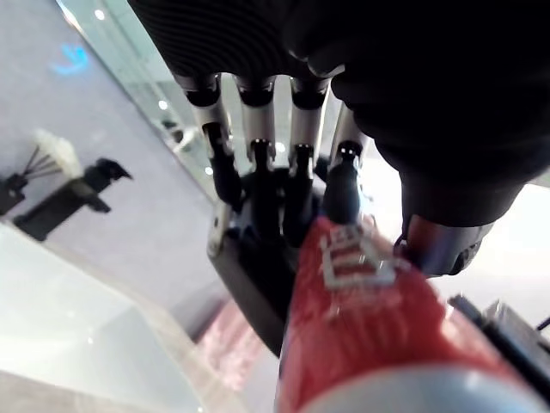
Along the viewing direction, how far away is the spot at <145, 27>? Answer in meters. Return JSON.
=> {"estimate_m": 0.069}
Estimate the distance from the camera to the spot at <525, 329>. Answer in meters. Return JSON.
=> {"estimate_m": 0.088}
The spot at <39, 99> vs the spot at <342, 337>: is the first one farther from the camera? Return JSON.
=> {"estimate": true}
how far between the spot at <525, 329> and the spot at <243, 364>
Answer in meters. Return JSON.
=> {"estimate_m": 0.904}
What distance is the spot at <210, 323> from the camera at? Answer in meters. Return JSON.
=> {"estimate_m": 0.800}
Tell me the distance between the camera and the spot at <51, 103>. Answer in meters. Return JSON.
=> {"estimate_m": 0.435}
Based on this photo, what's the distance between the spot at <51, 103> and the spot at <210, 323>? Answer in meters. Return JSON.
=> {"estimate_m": 0.659}
